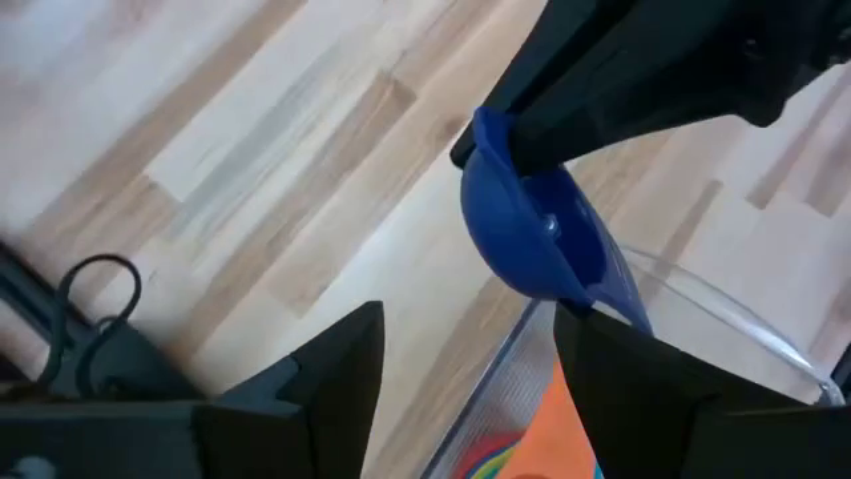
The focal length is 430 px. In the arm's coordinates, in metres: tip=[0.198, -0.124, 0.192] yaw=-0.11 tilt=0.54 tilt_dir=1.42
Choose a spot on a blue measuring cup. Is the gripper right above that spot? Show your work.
Blue measuring cup: at (535, 240)
Going straight down, the gripper lands at: (437, 325)
Error right in the picture ≈ 0.013 m
Error up in the picture ≈ 0.018 m
Picture right, in the arm's axes = (cos(yaw), sin(yaw)) = (cos(-0.11), sin(-0.11)) = (0.994, -0.110)
Picture up, in the arm's axes = (-sin(yaw), cos(yaw)) = (0.110, 0.994)
Move = error right · picture right + error up · picture up = 0.013 · (0.994, -0.110) + 0.018 · (0.110, 0.994) = (0.015, 0.016) m
Goal = tip + move = (0.198, -0.124) + (0.015, 0.016) = (0.213, -0.108) m
Distance to move = √(0.015² + 0.016²) = 0.022 m
Lined up (within 0.02 m)? 0.022 ≥ 0.02, so no
